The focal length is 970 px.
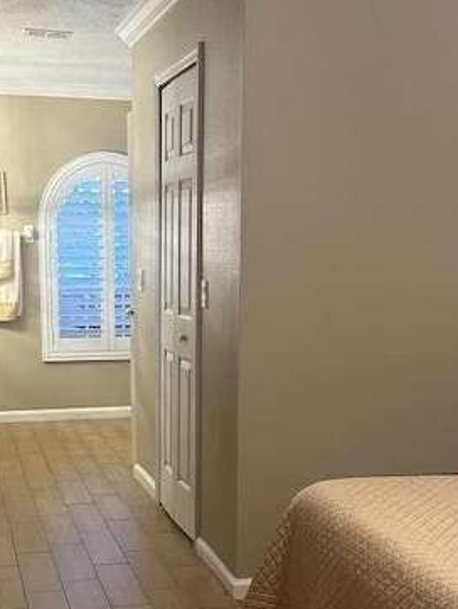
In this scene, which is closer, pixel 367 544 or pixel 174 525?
pixel 367 544

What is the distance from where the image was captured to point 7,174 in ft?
23.8

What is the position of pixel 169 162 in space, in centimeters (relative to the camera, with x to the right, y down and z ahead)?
(-28, -65, 460)

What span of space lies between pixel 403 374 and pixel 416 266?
413mm

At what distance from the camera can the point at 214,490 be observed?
12.9 ft

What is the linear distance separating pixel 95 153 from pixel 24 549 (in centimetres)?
389

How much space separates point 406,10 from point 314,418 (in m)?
1.52

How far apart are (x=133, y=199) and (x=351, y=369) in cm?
213

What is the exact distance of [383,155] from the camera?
371cm

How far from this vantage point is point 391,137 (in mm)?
3713

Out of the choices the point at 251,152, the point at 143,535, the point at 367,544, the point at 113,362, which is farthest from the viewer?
the point at 113,362

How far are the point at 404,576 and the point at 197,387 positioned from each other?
227 cm

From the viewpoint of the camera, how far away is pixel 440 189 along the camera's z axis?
148 inches

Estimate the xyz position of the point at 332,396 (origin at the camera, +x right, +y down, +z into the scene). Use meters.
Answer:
(0.39, 0.35, 3.69)

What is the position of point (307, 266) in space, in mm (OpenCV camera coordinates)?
(288, -134, 3643)

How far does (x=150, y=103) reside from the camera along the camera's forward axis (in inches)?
197

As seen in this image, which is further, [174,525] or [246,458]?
[174,525]

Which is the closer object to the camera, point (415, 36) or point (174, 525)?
point (415, 36)

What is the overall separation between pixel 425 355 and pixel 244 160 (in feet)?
3.36

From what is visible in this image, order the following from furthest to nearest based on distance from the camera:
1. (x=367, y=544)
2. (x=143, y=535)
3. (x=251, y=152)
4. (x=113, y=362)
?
(x=113, y=362) > (x=143, y=535) > (x=251, y=152) > (x=367, y=544)

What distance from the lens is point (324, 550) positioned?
7.63ft

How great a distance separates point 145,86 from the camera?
16.7 ft

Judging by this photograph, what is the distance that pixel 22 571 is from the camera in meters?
3.96
